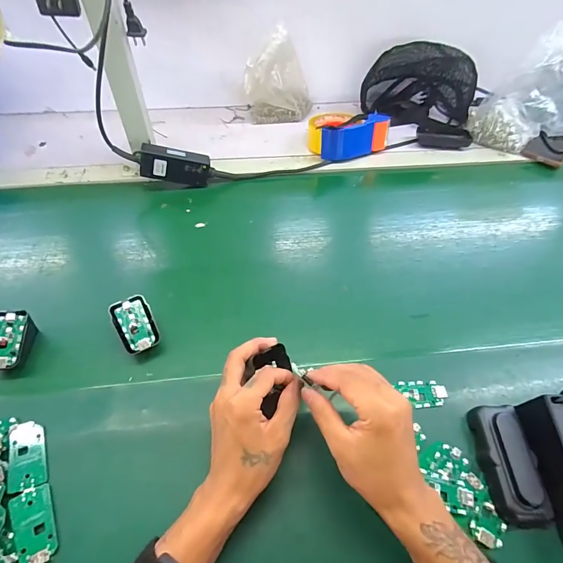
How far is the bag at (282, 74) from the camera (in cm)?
76.4
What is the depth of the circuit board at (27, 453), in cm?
35.7
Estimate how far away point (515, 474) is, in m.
0.346
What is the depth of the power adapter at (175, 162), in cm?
63.0
